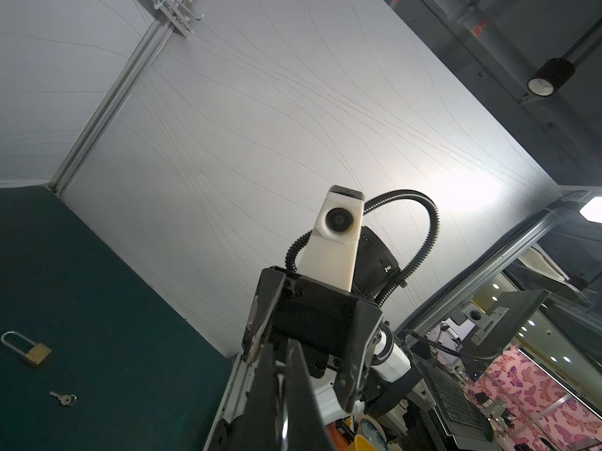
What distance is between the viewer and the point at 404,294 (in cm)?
75.0

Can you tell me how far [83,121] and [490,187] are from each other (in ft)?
3.561

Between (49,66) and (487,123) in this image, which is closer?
(49,66)

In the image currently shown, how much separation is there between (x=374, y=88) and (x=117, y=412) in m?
0.850

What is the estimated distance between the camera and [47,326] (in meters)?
0.434

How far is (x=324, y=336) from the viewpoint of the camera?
8.35 inches

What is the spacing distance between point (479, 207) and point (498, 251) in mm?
115

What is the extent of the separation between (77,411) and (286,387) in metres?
0.543

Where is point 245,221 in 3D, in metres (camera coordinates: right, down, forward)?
(-0.163, -0.012, 0.713)

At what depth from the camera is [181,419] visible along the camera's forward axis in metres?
0.516

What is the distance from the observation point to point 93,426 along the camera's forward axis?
0.397 metres

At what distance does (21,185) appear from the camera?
58.2cm

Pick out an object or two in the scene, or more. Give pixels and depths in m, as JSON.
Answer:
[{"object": "brass padlock", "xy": [36, 353], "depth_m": 0.389}]

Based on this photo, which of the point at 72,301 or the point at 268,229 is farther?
the point at 268,229

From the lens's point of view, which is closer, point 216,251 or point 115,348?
point 115,348

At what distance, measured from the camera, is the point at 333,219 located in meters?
0.217

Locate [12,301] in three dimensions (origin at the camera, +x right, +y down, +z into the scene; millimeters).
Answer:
(-528, 130, 415)

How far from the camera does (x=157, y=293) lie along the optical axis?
0.701m
